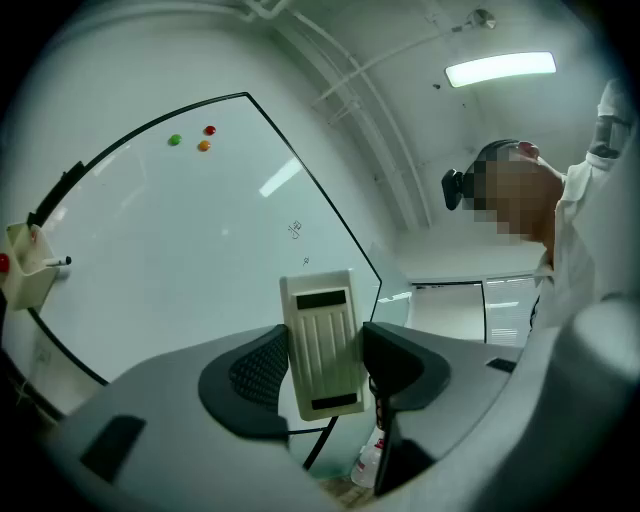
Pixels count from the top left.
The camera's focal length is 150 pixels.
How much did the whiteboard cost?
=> Can't tell from the photo.
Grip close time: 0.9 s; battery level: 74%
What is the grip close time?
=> 0.9 s
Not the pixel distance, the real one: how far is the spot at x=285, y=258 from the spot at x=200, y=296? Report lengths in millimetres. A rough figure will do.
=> 250 millimeters
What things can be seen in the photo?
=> A whiteboard with colored magnets, a marker in a holder, a cream object in a gripper, a person, a ceiling light and pipes.
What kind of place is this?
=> An indoor room with a whiteboard.
